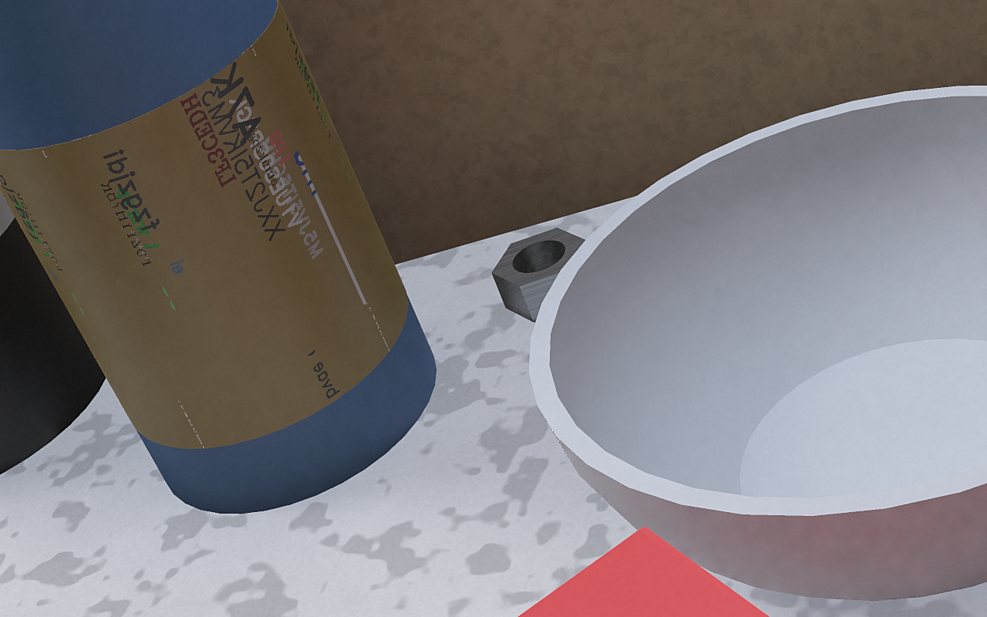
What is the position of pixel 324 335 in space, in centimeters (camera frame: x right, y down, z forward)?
(-2.8, 0.4, 28.1)

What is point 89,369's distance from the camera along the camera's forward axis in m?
0.34

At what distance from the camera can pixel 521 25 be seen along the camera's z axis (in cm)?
31.9

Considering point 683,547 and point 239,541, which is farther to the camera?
point 239,541

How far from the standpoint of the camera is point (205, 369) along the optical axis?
0.907 ft

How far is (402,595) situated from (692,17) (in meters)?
0.12

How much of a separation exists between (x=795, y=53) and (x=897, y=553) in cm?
14.7

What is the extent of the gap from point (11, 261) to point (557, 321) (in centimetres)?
12.9

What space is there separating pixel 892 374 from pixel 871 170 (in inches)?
1.29

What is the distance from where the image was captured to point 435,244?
0.34 metres

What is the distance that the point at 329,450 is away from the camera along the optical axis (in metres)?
0.29

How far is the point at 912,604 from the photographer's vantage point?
0.744ft

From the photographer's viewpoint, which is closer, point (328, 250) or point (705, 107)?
point (328, 250)

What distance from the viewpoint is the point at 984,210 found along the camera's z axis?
263 mm

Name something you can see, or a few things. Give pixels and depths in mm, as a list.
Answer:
- nut [533,269]: 322 mm

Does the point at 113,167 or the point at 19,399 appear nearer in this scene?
the point at 113,167

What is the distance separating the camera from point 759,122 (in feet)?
1.08

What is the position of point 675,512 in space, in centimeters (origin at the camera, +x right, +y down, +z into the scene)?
(2.2, 2.4, 20.6)
